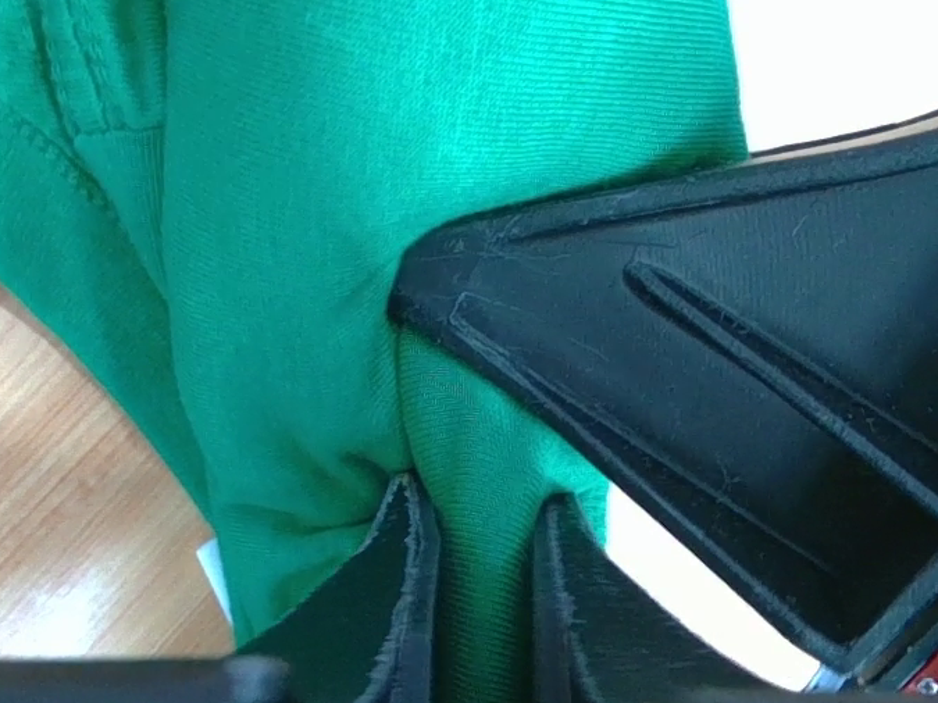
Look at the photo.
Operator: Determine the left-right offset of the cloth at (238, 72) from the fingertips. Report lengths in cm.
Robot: left: 3.2 centimetres
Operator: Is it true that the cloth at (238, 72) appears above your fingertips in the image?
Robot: yes
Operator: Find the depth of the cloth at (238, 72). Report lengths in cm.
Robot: 11.5 centimetres
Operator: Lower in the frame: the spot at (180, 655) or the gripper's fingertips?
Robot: the spot at (180, 655)
